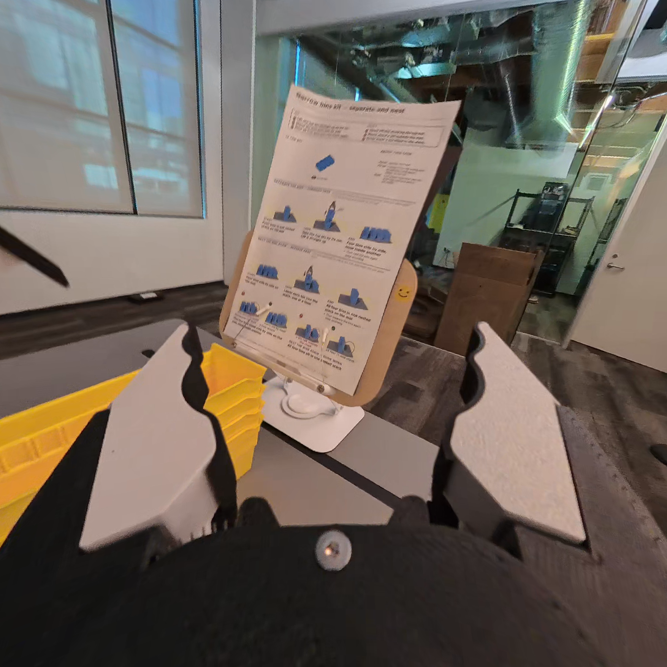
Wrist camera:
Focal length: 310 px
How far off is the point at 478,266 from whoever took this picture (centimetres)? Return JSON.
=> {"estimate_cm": 246.9}
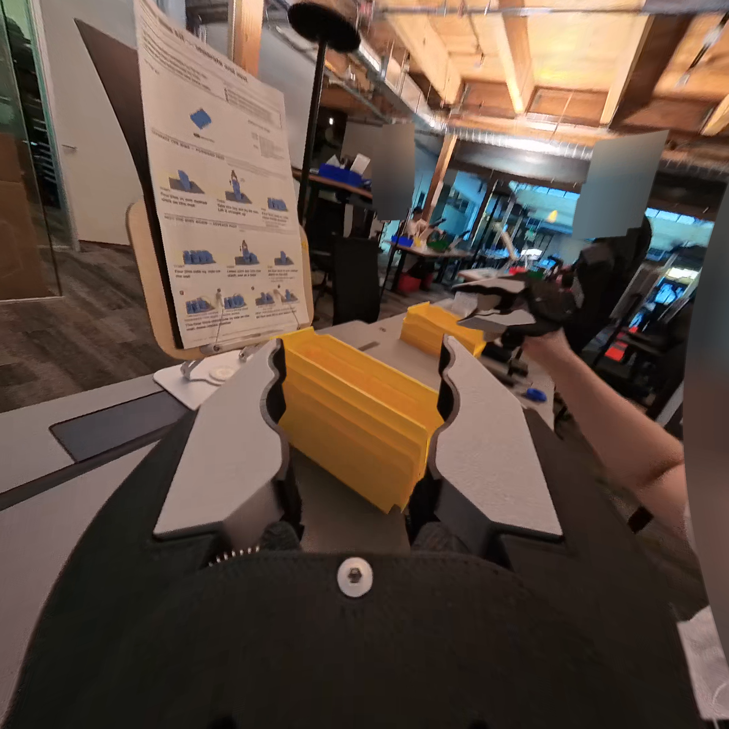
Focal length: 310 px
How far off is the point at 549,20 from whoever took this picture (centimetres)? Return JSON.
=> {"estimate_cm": 346.7}
